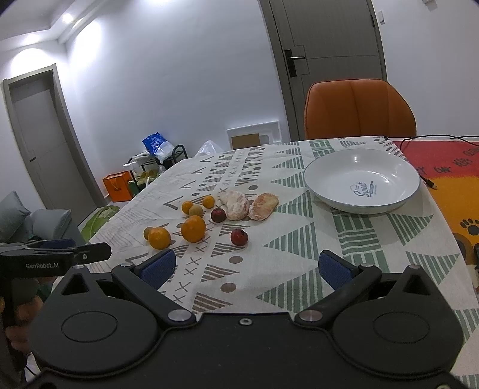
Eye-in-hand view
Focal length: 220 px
Question: To get the white plate located at x=365, y=181 over to the dark red fruit located at x=218, y=215, would it have to go right or left in the image?
Answer: left

Question: Compared with the white plate located at x=365, y=181, is the small red fruit located at x=238, y=237 on the right or the left in the picture?
Answer: left

Question: Is the 1 inch finger gap too small to fit the small orange fruit located at x=193, y=229?
Answer: Yes.

Question: Would a person carrying the white plate located at x=365, y=181 over to the small orange fruit located at x=193, y=229 have to move it toward the right or the left side of the photo?
Answer: left

